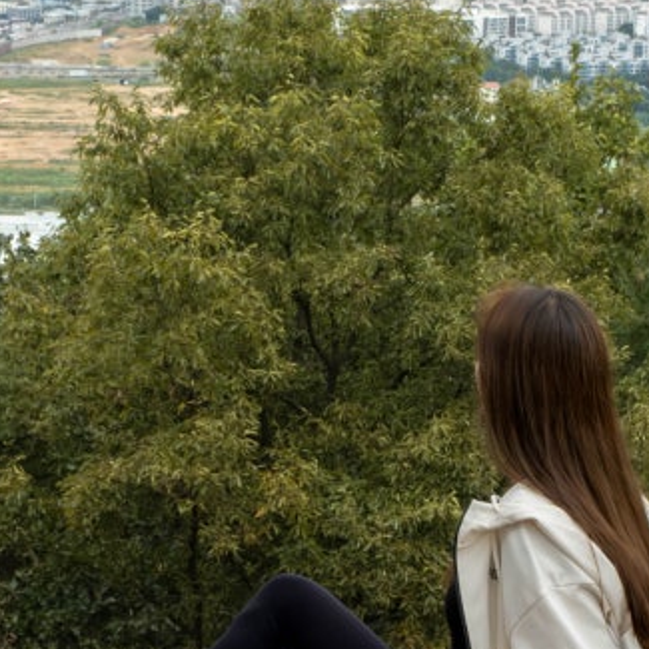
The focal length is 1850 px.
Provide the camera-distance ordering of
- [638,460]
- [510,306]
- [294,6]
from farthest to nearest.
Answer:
1. [294,6]
2. [638,460]
3. [510,306]

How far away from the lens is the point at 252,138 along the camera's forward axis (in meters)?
17.2

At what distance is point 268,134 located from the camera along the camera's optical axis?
17327 mm

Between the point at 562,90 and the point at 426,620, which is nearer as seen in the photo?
the point at 426,620

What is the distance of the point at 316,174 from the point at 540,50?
119 ft

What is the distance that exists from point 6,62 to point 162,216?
49.4 metres

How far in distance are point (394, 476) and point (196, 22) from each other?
5708 mm

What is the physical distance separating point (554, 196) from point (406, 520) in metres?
3.68

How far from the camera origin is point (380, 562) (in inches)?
641

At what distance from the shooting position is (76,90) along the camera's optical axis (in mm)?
63535

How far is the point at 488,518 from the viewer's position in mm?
3456

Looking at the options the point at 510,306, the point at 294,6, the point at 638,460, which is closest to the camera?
the point at 510,306

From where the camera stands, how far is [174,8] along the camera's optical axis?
780 inches

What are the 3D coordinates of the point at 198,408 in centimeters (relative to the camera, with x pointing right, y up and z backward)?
(-117, -78, -1713)

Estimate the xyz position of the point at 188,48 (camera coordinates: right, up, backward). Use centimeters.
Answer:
(-142, 287, -1927)

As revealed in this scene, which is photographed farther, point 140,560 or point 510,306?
point 140,560

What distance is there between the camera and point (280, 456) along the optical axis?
55.2ft

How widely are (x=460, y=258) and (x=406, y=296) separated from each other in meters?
1.09

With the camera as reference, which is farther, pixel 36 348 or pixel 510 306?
pixel 36 348

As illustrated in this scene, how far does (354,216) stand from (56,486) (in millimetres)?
4294

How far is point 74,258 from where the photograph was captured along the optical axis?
63.5 ft

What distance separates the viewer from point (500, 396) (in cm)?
352

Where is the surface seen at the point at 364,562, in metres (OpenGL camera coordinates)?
(0.36, -2.12, -16.46)
